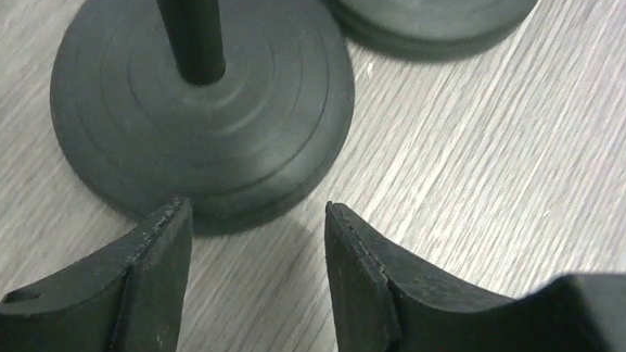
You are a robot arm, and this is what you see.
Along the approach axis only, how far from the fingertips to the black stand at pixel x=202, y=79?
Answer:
3.6cm
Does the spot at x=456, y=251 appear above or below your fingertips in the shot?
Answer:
below
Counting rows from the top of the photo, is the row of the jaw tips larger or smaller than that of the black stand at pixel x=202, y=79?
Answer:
larger
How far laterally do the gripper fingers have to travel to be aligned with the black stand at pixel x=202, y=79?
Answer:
1.8cm left
